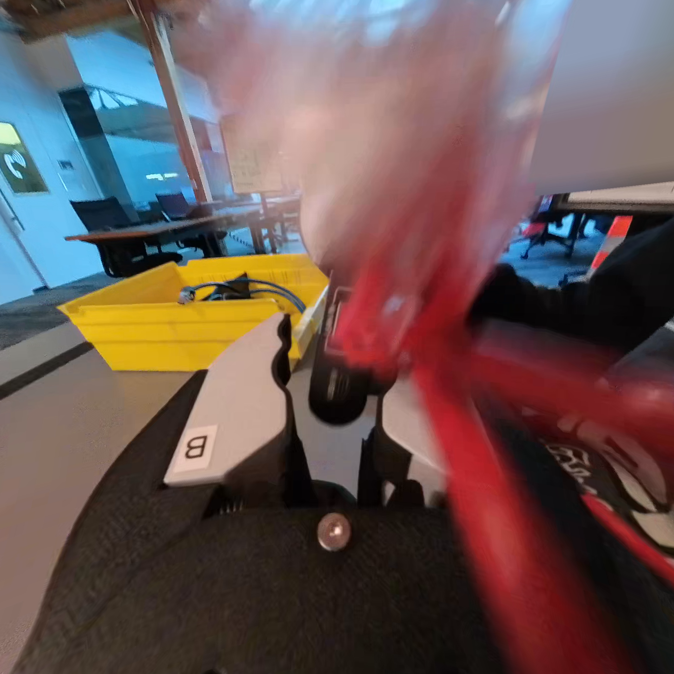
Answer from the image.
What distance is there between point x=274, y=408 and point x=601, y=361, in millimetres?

260 mm

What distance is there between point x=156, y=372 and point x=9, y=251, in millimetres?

5148 mm

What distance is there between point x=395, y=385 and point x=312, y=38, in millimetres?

81 mm

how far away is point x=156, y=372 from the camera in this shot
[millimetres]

382 mm

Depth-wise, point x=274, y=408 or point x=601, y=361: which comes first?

point x=274, y=408

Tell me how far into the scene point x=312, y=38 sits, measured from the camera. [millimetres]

54 mm

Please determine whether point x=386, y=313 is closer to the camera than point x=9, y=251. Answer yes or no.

yes

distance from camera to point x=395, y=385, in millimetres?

86 mm

